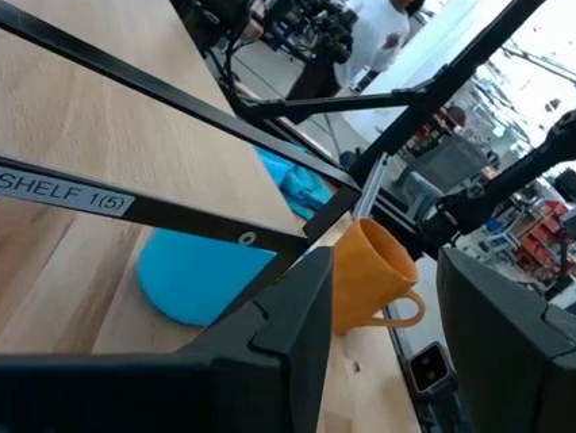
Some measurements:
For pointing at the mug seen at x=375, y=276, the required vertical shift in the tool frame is down.
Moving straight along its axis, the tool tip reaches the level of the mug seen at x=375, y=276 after 0.28 m.
